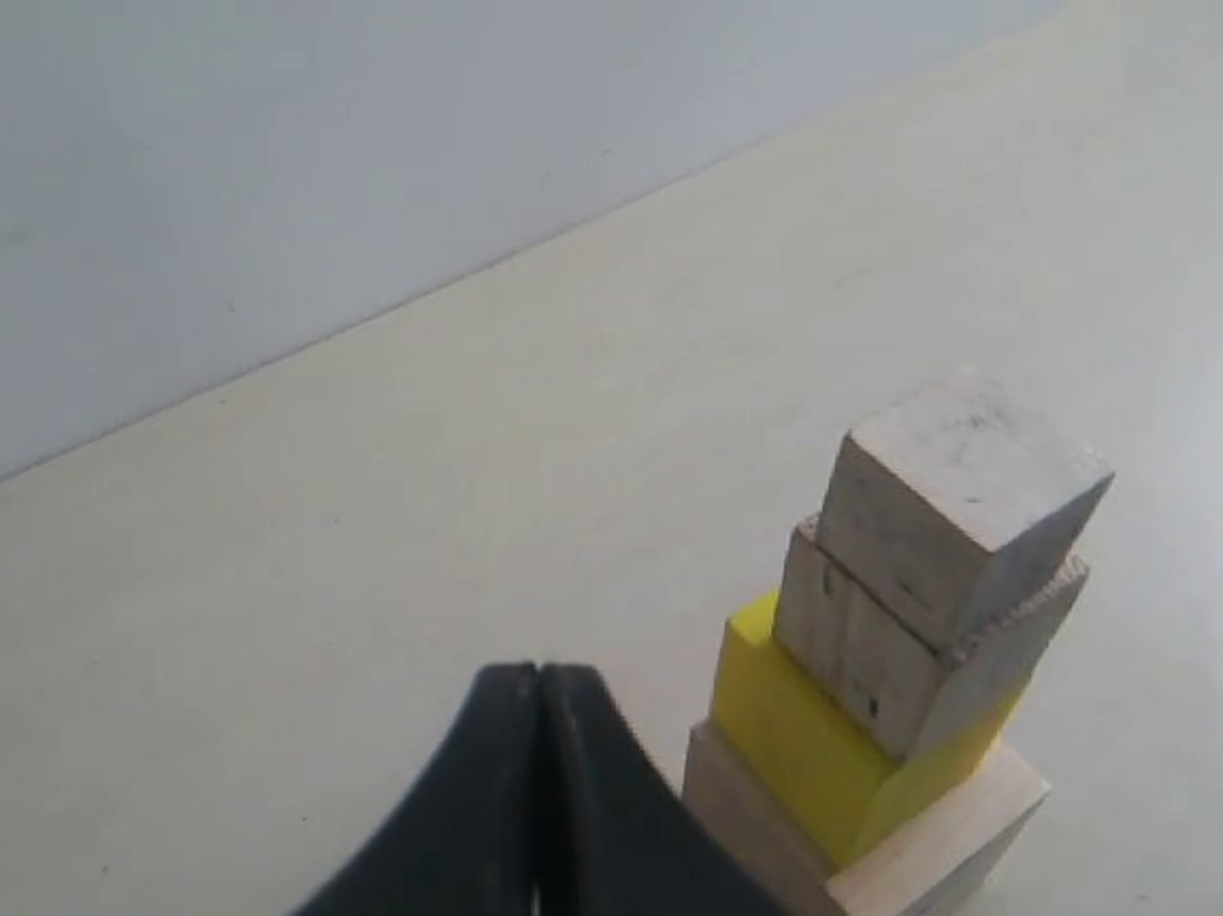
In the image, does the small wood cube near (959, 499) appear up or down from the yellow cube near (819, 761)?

up

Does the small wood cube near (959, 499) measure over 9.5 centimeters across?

No

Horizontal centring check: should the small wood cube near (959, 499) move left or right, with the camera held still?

left

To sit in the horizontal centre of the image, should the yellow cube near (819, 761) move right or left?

left

